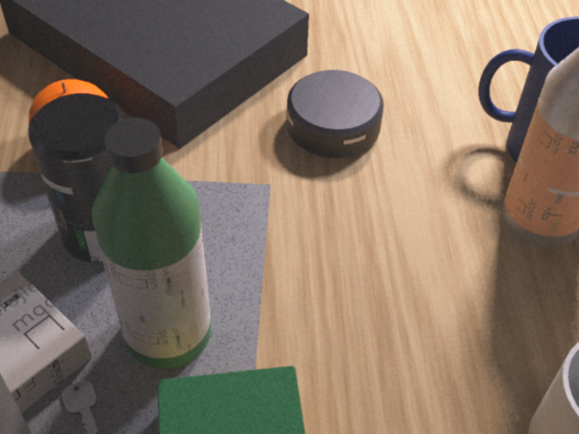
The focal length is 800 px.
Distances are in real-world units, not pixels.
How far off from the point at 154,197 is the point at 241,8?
0.358m

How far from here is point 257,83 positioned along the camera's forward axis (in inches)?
29.36

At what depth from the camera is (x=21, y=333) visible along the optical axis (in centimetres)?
54.7

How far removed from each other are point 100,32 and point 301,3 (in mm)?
228

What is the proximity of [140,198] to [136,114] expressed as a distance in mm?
291

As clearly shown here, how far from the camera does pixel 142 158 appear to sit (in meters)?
0.427

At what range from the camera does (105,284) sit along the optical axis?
2.001 feet

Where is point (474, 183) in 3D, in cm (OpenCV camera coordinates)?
(15.8, -2.8, 68.6)

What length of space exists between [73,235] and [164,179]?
17.5cm

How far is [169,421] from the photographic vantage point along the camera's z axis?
0.497 m

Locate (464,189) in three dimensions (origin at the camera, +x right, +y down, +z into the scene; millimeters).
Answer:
(149, -24, 682)

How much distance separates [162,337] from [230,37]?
1.021ft

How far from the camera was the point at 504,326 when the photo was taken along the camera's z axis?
0.594 meters

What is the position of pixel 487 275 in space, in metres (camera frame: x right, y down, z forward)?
(0.154, 0.045, 0.624)

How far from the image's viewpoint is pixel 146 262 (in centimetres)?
46.8

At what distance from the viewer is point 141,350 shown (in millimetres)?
551

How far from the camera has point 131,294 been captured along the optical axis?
0.497 meters
